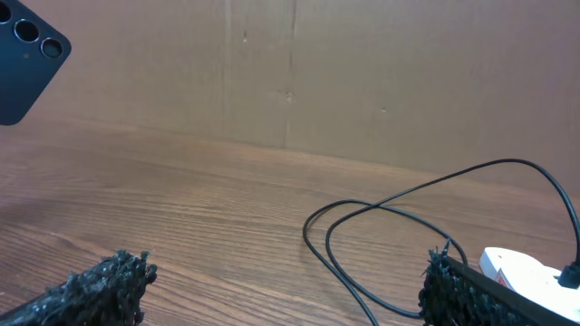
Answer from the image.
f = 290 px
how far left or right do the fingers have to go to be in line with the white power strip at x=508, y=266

right by 22.7 centimetres

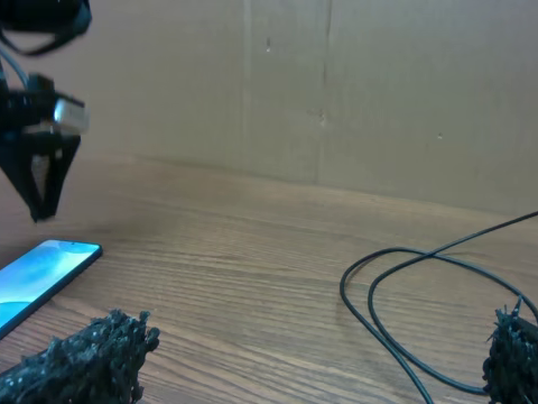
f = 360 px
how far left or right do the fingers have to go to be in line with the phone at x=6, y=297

left by 30.1 centimetres

